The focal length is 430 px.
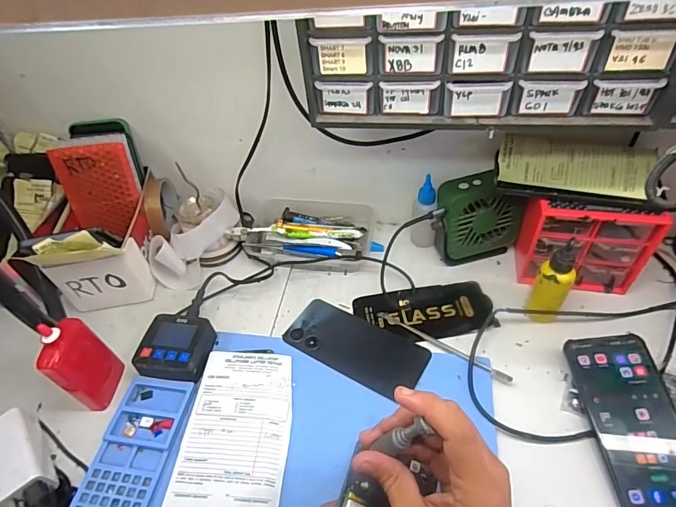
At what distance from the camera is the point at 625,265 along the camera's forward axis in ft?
1.60

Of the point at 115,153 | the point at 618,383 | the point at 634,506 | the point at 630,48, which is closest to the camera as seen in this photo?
the point at 630,48

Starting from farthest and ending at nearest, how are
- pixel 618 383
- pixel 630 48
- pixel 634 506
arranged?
pixel 618 383
pixel 634 506
pixel 630 48

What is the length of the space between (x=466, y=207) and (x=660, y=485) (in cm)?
31.4

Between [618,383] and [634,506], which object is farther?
[618,383]

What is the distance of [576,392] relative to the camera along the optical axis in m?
0.42

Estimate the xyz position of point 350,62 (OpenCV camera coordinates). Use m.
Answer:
(0.011, -0.157, 0.351)

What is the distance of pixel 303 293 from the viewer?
1.814ft

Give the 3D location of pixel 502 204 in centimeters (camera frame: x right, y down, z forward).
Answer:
(19.9, -5.9, 51.3)

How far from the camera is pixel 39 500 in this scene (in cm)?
38.3

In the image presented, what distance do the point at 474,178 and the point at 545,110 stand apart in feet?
0.53

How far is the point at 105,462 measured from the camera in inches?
16.19

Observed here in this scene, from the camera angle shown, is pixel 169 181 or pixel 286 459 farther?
pixel 169 181

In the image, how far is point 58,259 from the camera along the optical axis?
0.46 meters

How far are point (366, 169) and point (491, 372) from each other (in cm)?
29.3

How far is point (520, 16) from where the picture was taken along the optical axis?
0.31 metres

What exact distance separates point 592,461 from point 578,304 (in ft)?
0.59

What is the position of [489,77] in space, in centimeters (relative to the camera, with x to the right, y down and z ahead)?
(12.1, -14.0, 33.9)

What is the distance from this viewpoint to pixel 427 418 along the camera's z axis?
27.9 cm

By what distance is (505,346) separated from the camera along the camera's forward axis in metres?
0.48

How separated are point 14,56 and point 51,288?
29.1 cm

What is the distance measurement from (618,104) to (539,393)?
0.927 feet

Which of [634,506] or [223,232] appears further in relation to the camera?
[223,232]
